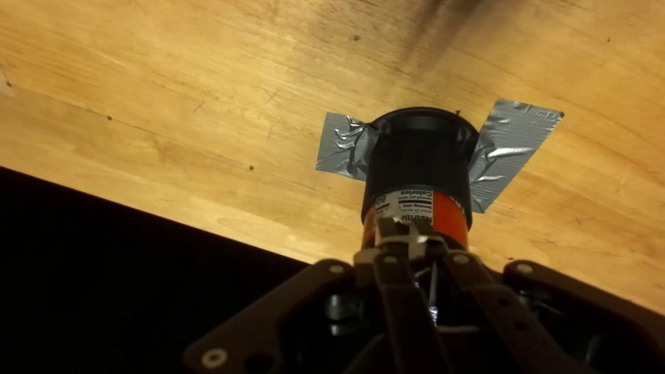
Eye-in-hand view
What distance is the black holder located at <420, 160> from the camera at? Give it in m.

0.261 m.

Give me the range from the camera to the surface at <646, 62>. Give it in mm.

Depth: 235 mm.

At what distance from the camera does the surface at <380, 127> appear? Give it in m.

Estimated at 0.297 m.

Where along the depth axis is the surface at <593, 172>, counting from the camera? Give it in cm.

The depth is 30.9 cm.

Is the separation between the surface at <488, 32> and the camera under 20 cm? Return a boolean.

False

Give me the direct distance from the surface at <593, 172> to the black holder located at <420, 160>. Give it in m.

Roughly 0.159 m.

